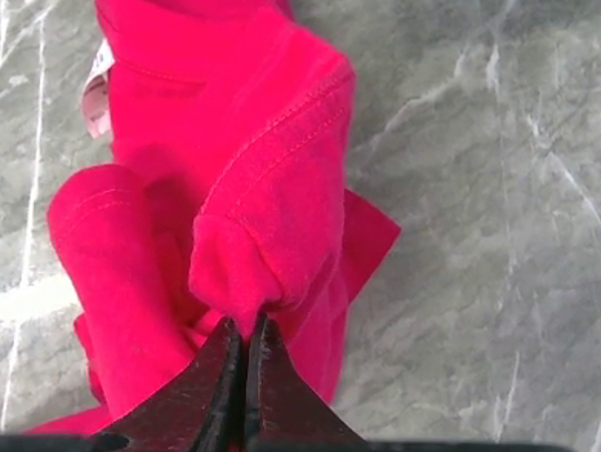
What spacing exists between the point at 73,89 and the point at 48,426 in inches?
6.32

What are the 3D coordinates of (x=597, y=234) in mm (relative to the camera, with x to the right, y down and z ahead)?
(138, 4, 287)

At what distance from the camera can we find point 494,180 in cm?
28.8

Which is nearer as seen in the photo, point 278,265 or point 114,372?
point 278,265

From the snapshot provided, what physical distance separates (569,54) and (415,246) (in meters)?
0.118

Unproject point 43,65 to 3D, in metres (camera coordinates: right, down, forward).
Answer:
(-0.125, -0.078, 0.291)

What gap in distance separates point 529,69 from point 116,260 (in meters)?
0.210

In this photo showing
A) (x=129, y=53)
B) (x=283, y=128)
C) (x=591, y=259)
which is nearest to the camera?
(x=283, y=128)

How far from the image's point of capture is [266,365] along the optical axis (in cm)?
10.8

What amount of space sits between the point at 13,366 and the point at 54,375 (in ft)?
0.068

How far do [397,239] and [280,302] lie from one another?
0.136 m

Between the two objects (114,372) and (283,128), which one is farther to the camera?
(114,372)

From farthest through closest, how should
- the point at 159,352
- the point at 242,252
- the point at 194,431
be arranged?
the point at 159,352
the point at 242,252
the point at 194,431

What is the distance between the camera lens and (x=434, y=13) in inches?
11.68

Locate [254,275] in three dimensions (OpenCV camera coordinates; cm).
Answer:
(-1.2, 1.3, 15.8)

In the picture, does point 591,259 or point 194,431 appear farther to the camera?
point 591,259

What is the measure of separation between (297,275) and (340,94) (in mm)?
70

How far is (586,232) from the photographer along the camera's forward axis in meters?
0.287

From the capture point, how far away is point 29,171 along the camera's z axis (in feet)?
0.937

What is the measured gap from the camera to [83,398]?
10.80 inches

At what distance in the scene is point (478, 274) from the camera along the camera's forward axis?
284 mm

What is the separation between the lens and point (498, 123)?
291 millimetres

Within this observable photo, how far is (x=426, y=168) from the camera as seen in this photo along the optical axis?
0.289m
